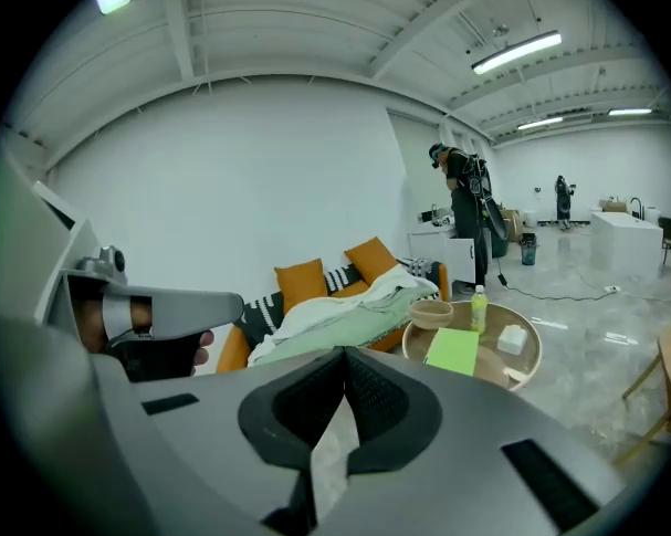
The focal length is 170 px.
Is the light green book at (x=453, y=349) more in the foreground than the spot at (x=353, y=279)?
A: Yes
B: No

A

Calculate the distance from the spot at (x=412, y=228) to the orange sofa at (x=233, y=350).
A: 0.6 meters
B: 1.2 meters
C: 0.3 meters
D: 2.1 meters

D

nearer the camera? the orange sofa at (x=233, y=350) or the spot at (x=349, y=144)
A: the spot at (x=349, y=144)
B: the orange sofa at (x=233, y=350)

B

